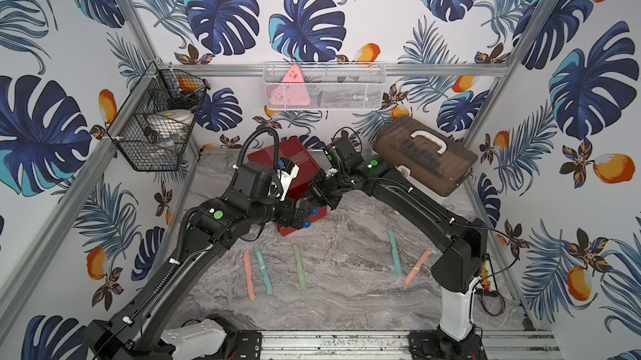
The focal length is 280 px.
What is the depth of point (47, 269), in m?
0.53
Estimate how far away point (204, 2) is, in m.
0.80
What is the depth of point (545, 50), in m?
0.82
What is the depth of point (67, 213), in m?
0.57
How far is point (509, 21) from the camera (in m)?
0.85
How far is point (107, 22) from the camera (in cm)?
74.7
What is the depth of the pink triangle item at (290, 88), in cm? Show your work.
Endpoints: (290, 69), (290, 106)
Actual size ≈ 11.7 cm
Size in pixels = 106 - 69 = 37 px
Depth = focal length × actual size / size in pixels = 280 × 11.7 / 37 = 88.5 cm
